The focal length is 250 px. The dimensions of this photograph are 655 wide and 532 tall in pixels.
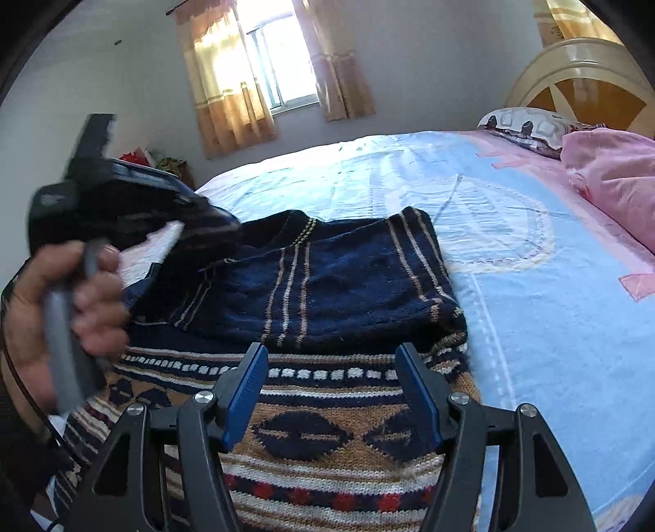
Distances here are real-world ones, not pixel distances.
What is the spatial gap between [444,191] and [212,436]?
474mm

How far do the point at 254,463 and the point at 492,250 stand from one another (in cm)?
31.6

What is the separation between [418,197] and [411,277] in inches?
9.51

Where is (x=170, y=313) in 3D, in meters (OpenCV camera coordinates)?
(-0.210, 0.042, 0.284)

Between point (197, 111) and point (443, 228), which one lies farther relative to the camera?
point (197, 111)

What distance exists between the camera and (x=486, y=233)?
0.916ft

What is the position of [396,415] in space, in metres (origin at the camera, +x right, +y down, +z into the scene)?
(0.042, 0.084, 0.137)

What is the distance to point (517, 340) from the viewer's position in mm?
154

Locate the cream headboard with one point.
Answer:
(581, 69)

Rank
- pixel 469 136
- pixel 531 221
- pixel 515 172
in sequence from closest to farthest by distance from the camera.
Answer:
pixel 531 221 < pixel 515 172 < pixel 469 136

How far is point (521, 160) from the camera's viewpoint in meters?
0.469

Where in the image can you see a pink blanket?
(614,180)

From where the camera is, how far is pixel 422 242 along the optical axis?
253 millimetres

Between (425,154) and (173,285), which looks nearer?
(173,285)

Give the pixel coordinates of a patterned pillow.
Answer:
(527, 122)

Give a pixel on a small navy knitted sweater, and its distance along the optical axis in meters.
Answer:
[327, 282], 0.250 meters

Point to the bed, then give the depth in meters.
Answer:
[531, 311], 0.169 meters

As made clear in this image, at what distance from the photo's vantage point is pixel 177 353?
225mm

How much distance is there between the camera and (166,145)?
1.948 metres

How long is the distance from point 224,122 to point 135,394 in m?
2.340

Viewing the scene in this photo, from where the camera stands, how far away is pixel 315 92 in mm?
1658

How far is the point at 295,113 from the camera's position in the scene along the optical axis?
5.724ft
